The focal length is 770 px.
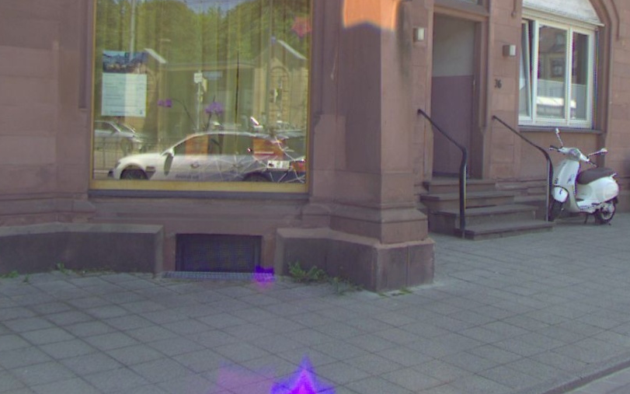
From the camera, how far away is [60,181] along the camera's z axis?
22.7 feet

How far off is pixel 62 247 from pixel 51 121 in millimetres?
1095

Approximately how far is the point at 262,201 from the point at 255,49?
1.53 metres

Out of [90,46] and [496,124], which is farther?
[496,124]

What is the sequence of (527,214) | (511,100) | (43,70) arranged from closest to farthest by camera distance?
(43,70), (527,214), (511,100)

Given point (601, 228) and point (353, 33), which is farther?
point (601, 228)

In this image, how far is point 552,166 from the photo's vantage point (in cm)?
1117

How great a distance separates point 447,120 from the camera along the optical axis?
12.0m

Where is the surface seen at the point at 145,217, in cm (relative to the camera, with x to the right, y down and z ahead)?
(-155, 19, 698)

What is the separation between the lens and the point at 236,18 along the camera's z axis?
7694mm

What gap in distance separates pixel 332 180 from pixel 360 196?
1.17ft

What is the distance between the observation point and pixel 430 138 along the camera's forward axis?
34.5ft

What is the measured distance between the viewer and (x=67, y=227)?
679cm

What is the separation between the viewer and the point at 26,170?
22.0 feet

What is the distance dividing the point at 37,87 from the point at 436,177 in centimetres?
605

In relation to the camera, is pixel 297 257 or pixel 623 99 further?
pixel 623 99

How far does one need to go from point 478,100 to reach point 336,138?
4861mm

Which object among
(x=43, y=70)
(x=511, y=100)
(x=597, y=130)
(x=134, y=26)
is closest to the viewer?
(x=43, y=70)

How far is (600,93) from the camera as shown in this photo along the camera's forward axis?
46.5ft

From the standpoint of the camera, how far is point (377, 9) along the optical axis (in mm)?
6865

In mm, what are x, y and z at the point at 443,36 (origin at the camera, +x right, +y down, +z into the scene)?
(1987, -2409, 11985)

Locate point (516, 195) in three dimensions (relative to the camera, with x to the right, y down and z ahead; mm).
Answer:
(2942, -32, 11504)

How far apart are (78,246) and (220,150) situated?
1.81 m
